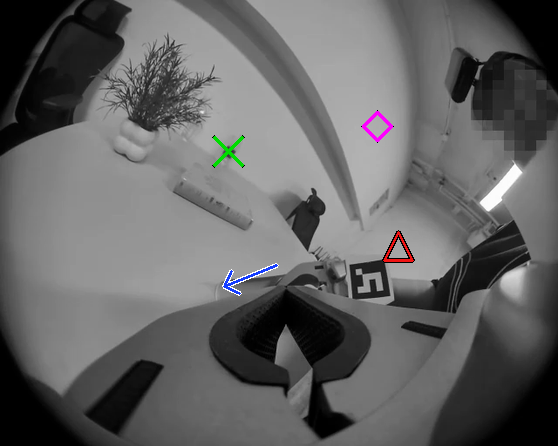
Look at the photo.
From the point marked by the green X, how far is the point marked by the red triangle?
Estimated: 317.2 cm.
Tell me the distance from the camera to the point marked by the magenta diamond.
The camera is 93.2 cm from the point marked by the magenta diamond.
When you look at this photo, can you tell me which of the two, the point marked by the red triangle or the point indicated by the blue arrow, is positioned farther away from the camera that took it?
The point marked by the red triangle is farther.
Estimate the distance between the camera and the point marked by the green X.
About 70.2 cm from the camera.
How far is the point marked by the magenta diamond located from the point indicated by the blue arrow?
About 161.3 cm, straight-line.
